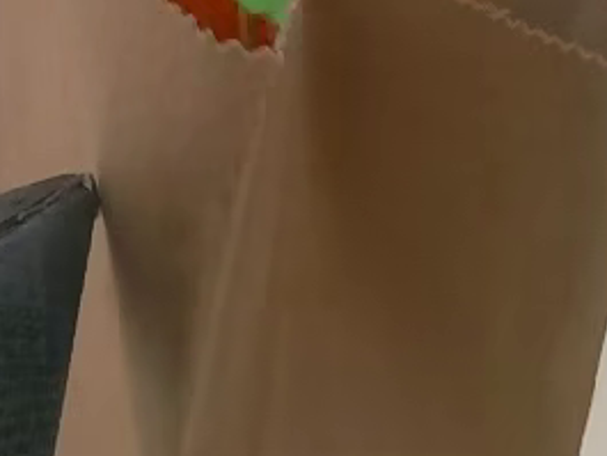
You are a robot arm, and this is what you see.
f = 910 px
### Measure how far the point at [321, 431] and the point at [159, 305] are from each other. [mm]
Straight line: 24 mm.

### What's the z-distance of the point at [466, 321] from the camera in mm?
99 mm from the camera.

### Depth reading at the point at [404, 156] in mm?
About 89 mm.

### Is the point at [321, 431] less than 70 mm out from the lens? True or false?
False.

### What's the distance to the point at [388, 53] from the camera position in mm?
Somewhere near 84 mm.

